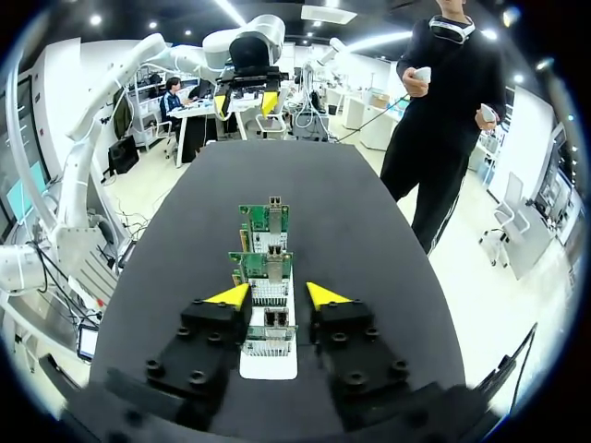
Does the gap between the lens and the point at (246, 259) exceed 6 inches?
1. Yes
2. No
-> 1. Yes
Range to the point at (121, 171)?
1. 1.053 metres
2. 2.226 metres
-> 2. 2.226 metres
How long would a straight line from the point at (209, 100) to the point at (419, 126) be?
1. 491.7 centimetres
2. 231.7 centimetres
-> 2. 231.7 centimetres
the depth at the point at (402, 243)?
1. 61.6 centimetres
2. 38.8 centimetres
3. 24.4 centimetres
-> 2. 38.8 centimetres
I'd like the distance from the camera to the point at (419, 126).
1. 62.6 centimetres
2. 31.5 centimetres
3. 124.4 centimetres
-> 1. 62.6 centimetres
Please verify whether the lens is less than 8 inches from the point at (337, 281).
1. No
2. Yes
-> 1. No
